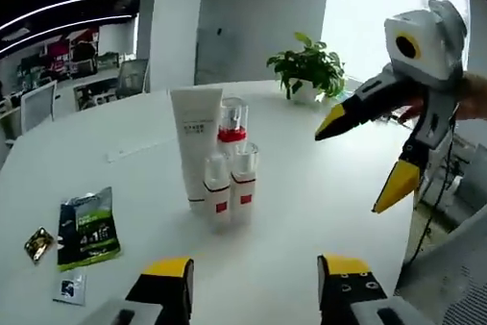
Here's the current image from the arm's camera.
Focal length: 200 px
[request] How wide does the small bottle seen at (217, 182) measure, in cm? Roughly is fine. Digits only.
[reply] 3
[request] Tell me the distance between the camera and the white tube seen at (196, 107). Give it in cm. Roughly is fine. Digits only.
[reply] 21
